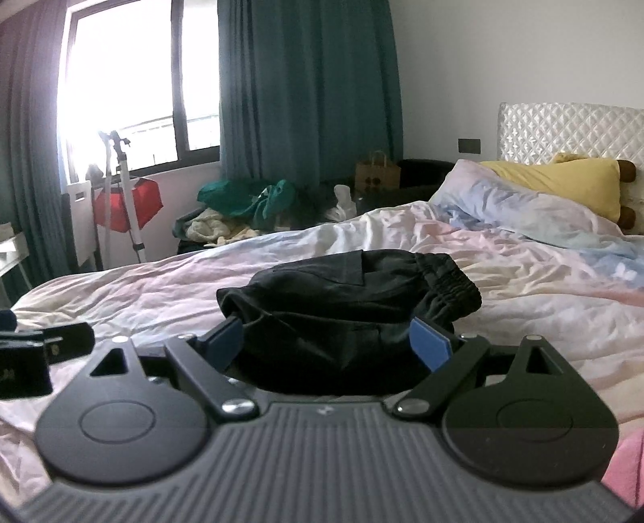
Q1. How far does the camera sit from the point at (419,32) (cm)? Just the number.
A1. 158.5

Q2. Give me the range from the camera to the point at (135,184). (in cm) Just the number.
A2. 133.4

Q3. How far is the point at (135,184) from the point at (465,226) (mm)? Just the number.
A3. 1556

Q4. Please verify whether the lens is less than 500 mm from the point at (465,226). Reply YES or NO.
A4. NO

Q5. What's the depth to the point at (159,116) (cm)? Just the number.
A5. 168.6

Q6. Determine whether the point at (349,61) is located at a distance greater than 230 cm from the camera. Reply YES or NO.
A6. NO

